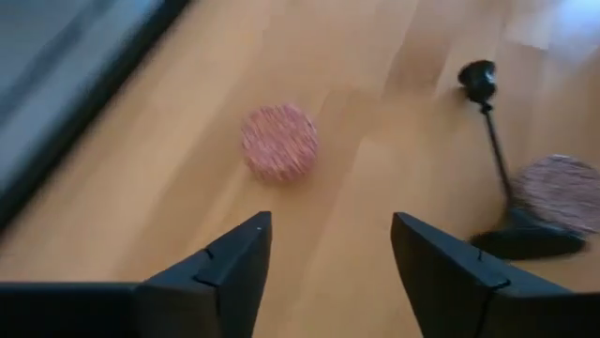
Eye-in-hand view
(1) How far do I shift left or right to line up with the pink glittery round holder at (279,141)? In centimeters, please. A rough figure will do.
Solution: Looks like 3 centimeters left.
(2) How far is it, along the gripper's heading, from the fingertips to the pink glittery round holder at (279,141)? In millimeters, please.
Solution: That'd be 137 millimeters.
